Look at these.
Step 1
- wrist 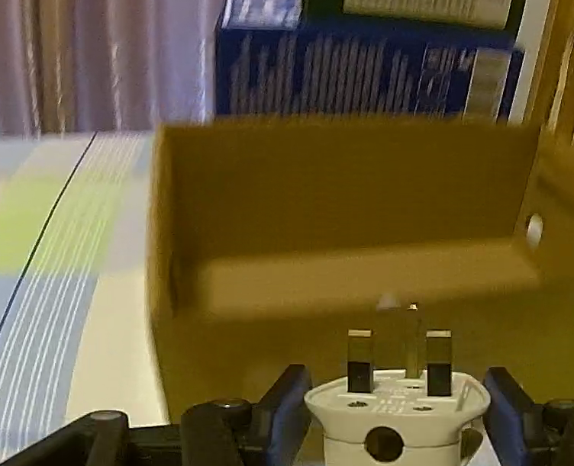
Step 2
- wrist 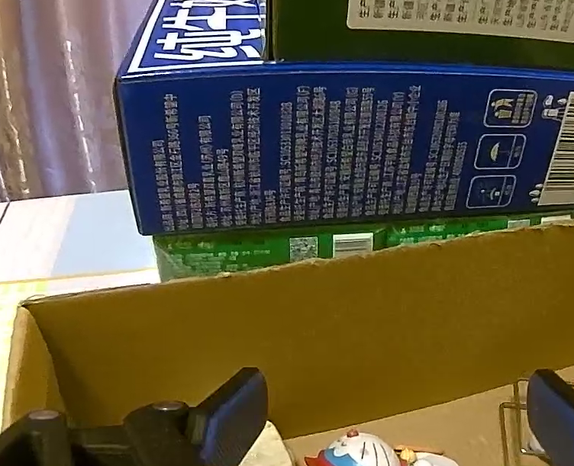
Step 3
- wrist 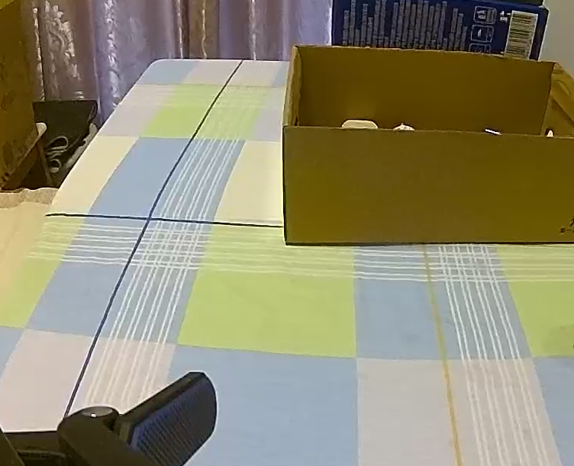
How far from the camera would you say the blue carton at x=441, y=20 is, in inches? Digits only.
26.6
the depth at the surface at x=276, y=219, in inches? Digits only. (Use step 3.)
23.4
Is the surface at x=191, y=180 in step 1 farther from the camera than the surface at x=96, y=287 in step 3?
no
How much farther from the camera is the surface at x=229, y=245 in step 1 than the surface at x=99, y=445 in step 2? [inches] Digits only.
15.1
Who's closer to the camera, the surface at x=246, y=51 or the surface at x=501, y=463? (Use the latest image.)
surface at x=501, y=463
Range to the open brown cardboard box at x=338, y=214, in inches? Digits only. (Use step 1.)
18.9
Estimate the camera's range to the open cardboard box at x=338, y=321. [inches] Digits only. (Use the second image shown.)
10.0
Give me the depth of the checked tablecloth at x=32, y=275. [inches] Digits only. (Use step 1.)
18.1
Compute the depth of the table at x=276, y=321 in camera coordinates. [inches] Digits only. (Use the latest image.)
18.9
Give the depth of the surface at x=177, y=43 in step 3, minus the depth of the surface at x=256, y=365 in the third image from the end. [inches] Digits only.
57.8
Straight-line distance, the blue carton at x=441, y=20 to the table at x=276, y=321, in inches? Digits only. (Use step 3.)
17.6
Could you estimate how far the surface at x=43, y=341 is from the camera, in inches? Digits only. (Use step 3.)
18.1
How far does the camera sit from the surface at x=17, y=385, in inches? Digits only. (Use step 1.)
14.2
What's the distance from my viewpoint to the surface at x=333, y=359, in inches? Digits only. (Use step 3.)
17.5
